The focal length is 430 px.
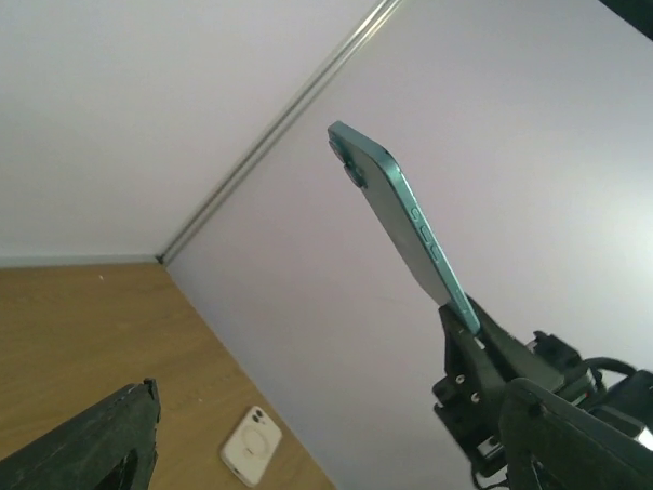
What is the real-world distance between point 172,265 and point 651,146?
953 millimetres

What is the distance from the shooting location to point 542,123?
745mm

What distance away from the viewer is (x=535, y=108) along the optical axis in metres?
0.748

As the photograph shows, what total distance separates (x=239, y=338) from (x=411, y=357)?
36.9 centimetres

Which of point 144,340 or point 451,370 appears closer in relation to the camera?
point 451,370

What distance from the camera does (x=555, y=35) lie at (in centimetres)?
74.0

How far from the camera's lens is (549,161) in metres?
0.740

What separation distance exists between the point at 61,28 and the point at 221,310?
61.9 centimetres

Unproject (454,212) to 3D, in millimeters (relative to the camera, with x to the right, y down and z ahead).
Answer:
(238, -60, 789)

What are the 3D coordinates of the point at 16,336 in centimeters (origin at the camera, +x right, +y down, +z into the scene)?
(-39.9, 11.9, 53.6)

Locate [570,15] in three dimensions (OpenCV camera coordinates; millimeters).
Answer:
(420, -395, 734)

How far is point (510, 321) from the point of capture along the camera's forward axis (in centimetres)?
75.4

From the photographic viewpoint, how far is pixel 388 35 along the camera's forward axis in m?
0.828

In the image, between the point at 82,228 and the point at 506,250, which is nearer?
the point at 82,228

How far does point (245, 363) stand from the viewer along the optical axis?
0.912m

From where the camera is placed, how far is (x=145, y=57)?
0.541 m

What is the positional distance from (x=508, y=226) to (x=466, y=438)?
0.559 m

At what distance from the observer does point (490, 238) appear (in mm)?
769

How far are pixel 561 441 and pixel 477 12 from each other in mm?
878

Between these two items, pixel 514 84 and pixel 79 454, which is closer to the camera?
pixel 79 454

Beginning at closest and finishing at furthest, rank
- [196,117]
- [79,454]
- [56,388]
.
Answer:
[79,454]
[56,388]
[196,117]

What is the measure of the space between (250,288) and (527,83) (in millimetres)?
663

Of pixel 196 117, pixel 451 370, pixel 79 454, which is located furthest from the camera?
pixel 196 117
